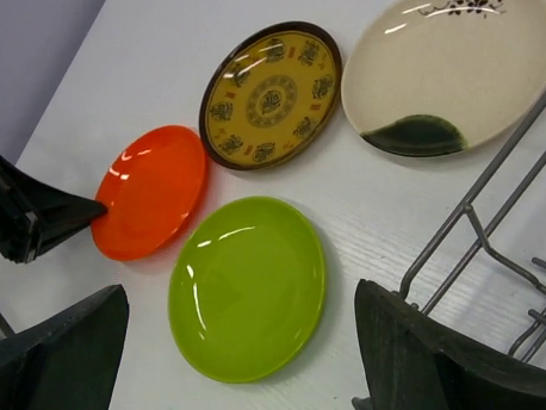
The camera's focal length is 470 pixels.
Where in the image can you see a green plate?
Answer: <247, 285>
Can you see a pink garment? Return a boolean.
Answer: false
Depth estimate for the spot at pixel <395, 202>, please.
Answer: The spot at pixel <395, 202> has a depth from the camera of 34.5cm.
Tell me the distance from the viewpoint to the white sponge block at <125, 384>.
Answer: I can't find the white sponge block in this picture.
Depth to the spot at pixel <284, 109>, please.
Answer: The spot at pixel <284, 109> appears at a camera distance of 42.9cm.
